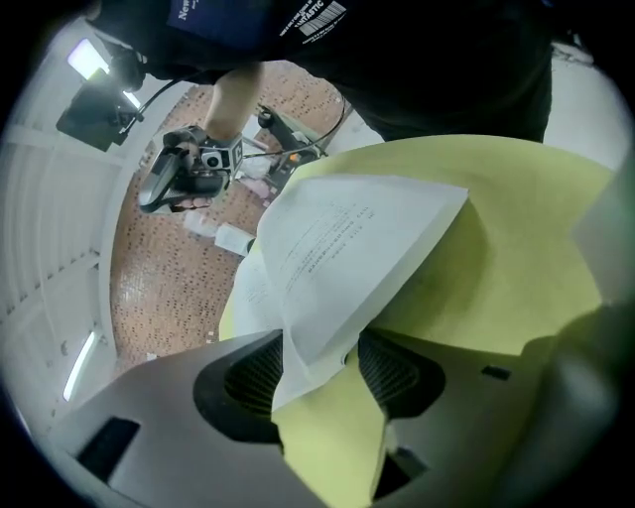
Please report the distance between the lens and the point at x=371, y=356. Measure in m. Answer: 0.10m
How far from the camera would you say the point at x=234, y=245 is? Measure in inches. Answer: 80in
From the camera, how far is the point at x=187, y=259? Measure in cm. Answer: 192cm
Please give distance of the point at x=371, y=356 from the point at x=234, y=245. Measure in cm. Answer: 235cm
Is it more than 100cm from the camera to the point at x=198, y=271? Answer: yep
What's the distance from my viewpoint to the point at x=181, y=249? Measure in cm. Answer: 183cm
